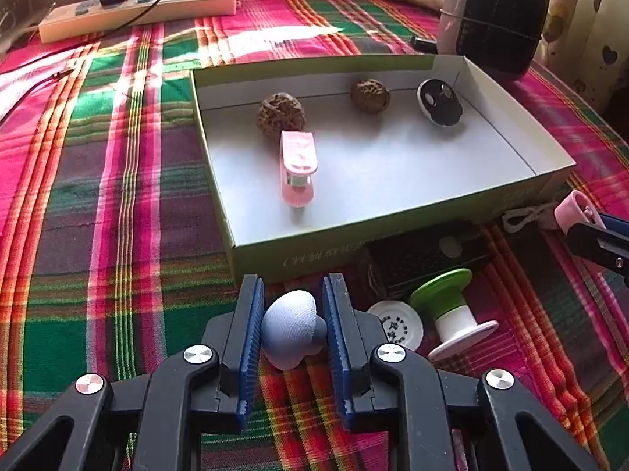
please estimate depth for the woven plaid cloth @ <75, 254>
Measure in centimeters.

I'd say 16.4 cm.

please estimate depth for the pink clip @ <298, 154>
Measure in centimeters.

I'd say 18.9 cm.

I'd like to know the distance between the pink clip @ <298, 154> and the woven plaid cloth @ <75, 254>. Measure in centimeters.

Looks like 13.2 cm.

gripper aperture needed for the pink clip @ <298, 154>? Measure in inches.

About 0.7 in across.

